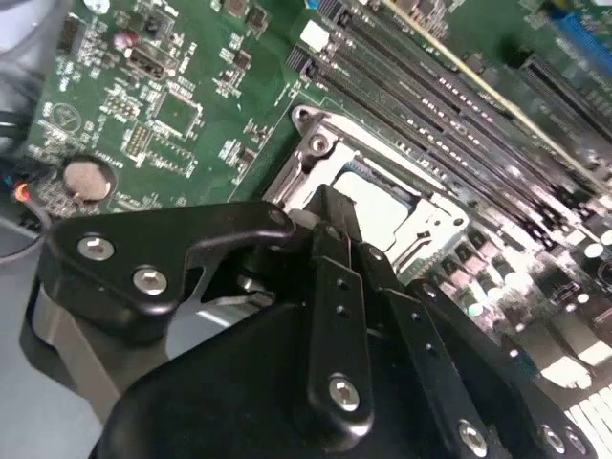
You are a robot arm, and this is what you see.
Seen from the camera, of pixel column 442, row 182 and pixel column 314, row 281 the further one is pixel column 442, row 182.
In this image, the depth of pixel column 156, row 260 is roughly eight centimetres.
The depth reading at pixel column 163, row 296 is seven centimetres.
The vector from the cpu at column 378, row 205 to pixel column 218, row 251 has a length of ten centimetres.
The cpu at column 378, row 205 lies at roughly eighteen centimetres from the camera.
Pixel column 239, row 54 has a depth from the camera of fifteen centimetres.
